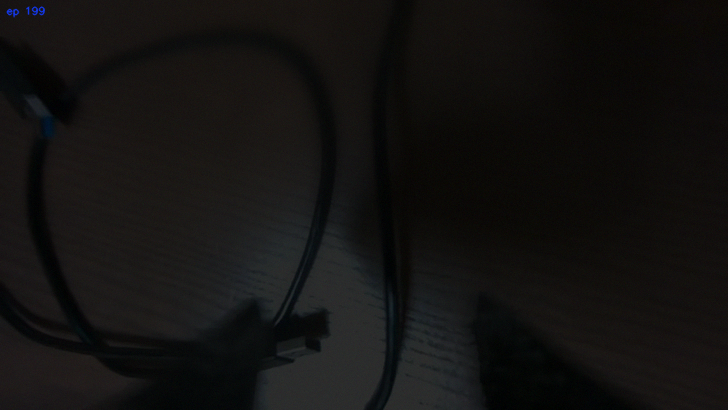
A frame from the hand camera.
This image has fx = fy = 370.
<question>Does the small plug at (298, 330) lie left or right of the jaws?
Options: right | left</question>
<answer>left</answer>
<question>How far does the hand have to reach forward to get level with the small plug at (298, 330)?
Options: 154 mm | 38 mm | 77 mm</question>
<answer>38 mm</answer>
